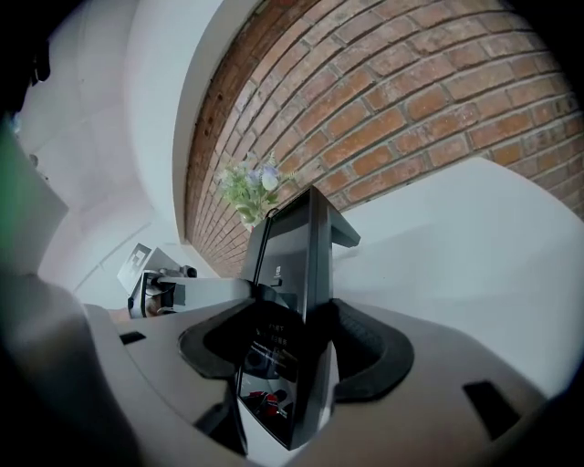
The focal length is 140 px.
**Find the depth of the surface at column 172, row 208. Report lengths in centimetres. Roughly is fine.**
103cm

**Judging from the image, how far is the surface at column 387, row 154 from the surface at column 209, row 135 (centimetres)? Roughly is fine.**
72cm

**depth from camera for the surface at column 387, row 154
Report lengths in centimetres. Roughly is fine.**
27cm

